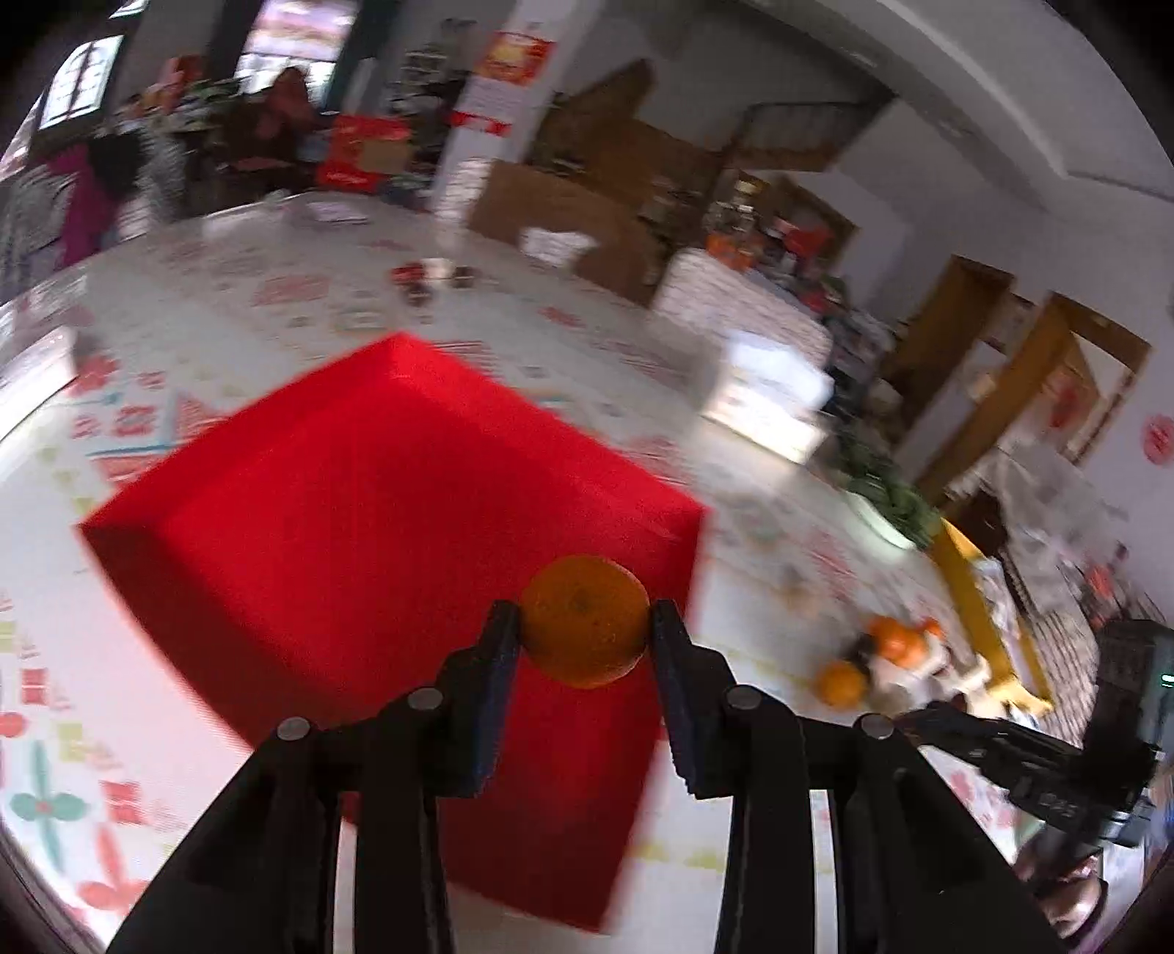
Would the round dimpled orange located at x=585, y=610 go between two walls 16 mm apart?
No
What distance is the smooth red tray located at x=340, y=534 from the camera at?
18.7 cm
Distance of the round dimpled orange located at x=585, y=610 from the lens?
11.5 cm
